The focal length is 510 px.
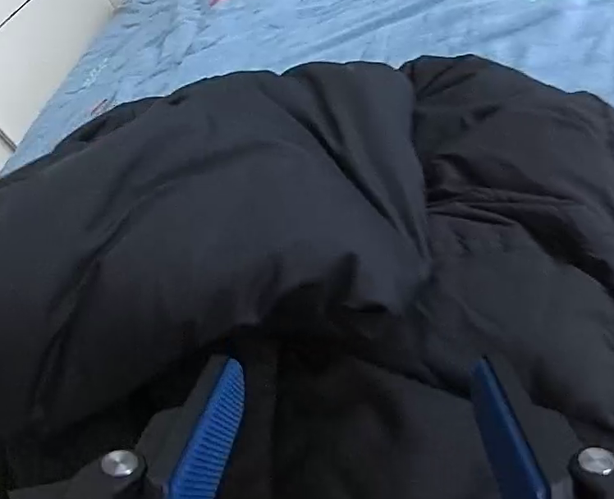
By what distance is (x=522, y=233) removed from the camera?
0.176 meters

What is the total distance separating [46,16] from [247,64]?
1166 millimetres

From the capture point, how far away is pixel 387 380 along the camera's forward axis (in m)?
0.165

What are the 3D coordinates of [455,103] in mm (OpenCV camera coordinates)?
(78, -78, 253)

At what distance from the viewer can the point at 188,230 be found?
0.143 metres

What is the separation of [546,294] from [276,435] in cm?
10.7

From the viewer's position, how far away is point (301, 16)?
59.3 cm

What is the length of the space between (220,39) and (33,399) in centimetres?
62.3

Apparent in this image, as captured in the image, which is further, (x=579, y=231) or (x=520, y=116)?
(x=520, y=116)

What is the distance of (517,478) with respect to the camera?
0.254 feet

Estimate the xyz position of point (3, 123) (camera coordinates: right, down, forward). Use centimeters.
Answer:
(-85.0, -33.6, 118.7)

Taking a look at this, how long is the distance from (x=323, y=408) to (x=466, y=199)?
99 mm

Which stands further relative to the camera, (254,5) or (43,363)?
(254,5)

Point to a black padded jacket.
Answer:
(284, 214)

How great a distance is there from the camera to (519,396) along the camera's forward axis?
93 millimetres

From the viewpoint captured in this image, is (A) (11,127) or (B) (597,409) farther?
(A) (11,127)

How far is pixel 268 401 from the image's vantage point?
0.595ft

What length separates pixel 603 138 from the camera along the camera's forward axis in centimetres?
20.4
